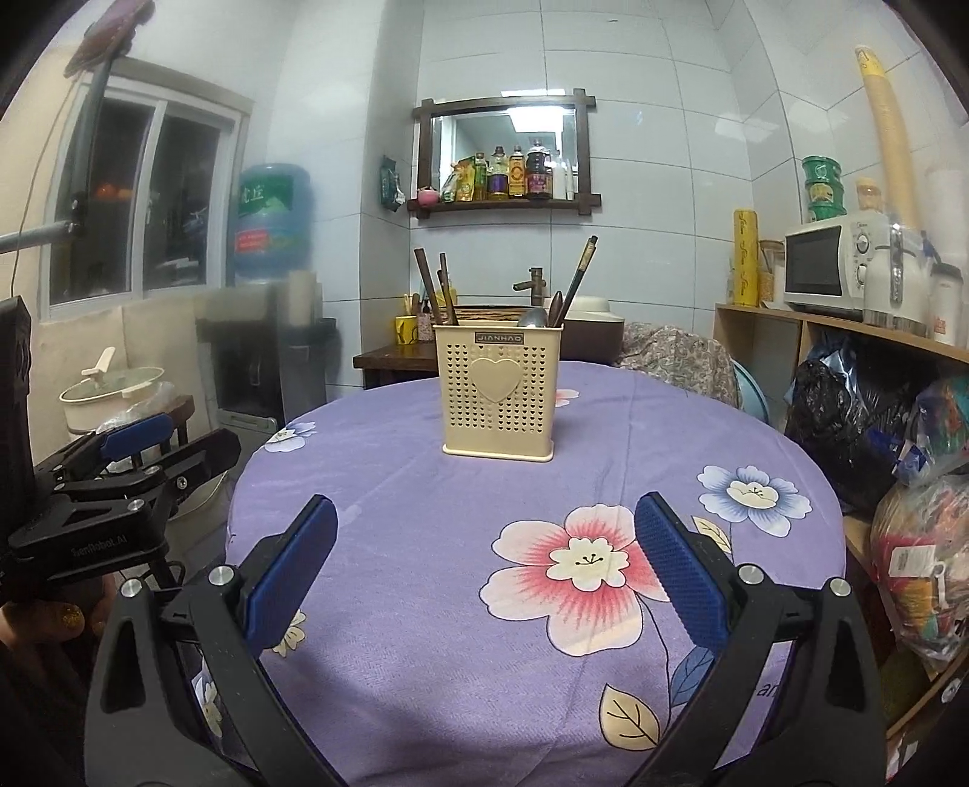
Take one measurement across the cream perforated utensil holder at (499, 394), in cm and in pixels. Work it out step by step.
Physical size ≈ 12.8 cm
Edges: (441, 385), (554, 393)
Size in the image = √((554 - 441)² + (393 - 385)²) = 113 px
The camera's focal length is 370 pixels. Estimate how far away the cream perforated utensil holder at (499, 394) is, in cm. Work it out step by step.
Distance = focal length · physical size / size in the image = 370 · 12.8 / 113 = 41.9 cm
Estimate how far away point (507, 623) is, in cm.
19.8
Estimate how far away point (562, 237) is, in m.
1.348
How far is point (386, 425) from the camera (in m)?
0.529
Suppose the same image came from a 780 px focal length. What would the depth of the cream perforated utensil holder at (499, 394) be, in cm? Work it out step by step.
Distance = focal length · physical size / size in the image = 780 · 12.8 / 113 = 88.4 cm
